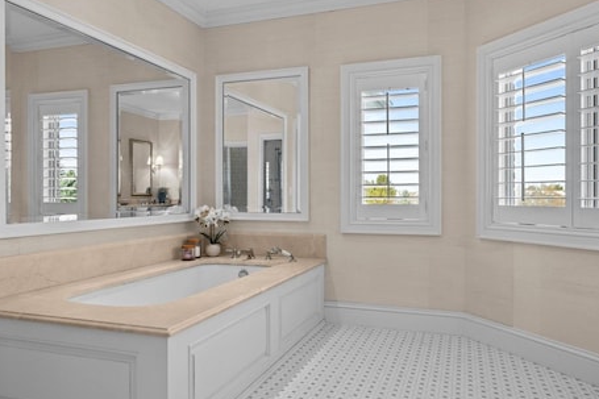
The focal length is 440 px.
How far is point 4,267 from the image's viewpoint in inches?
90.6

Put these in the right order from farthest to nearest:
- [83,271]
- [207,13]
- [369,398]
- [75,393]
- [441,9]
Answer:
[207,13] > [441,9] > [83,271] > [369,398] > [75,393]

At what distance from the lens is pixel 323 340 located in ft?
10.8

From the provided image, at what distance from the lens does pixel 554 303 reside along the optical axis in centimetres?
267

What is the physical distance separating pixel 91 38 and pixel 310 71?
1677mm

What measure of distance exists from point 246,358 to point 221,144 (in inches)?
85.9

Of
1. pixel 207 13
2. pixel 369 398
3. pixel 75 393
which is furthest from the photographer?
pixel 207 13

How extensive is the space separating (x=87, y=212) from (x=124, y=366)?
1.35m

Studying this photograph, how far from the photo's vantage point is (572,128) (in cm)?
254

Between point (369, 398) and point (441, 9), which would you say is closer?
point (369, 398)

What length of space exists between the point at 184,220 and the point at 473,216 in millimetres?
2364

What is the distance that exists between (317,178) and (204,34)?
173cm

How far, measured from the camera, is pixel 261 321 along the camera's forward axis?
261 centimetres

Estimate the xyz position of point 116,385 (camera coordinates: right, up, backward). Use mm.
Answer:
(-753, -766, -1849)

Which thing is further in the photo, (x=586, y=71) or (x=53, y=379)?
(x=586, y=71)

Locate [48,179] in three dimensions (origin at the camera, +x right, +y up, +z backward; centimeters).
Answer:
(-144, 11, -259)

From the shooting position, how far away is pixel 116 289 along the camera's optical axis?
280 cm

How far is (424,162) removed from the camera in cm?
343

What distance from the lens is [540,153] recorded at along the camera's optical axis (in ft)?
9.01

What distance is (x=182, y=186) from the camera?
384cm

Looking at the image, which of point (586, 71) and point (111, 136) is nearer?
point (586, 71)

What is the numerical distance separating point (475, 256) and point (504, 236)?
329mm

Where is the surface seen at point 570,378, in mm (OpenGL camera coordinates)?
(1593, -1051, -2544)
